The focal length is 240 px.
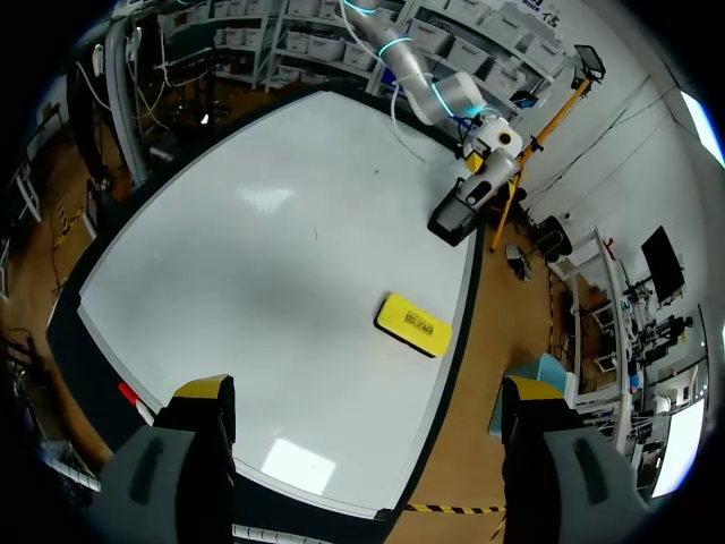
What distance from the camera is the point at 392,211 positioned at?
1.416 ft

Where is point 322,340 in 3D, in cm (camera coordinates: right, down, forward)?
(-5.8, 8.0, 29.1)

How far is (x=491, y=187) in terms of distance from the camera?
12.73 inches

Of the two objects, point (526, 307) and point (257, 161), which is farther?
point (526, 307)

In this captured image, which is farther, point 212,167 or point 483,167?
point 212,167

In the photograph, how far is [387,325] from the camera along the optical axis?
302 millimetres

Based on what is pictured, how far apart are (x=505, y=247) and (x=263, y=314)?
6.963 feet

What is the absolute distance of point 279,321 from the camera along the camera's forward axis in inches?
11.18

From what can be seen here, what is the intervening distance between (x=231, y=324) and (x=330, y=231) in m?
0.202

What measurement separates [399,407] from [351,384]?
73 millimetres

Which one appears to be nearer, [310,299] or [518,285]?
[310,299]

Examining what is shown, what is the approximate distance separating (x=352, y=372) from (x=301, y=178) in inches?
13.28

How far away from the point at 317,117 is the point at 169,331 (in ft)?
1.907

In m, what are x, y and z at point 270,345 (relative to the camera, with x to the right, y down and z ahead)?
(-0.120, 0.083, 0.267)

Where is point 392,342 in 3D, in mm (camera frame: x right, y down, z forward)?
(33, 90, 321)

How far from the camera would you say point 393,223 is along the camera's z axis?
41.8 centimetres

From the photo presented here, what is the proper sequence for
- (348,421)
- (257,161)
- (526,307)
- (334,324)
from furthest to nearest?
1. (526,307)
2. (257,161)
3. (334,324)
4. (348,421)

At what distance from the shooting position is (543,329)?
1.611m

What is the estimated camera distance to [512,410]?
65 mm

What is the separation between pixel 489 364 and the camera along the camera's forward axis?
129.6 cm

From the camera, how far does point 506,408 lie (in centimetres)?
7.1

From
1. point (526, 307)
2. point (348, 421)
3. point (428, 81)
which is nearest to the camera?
point (348, 421)

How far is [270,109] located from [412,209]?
1.531 ft
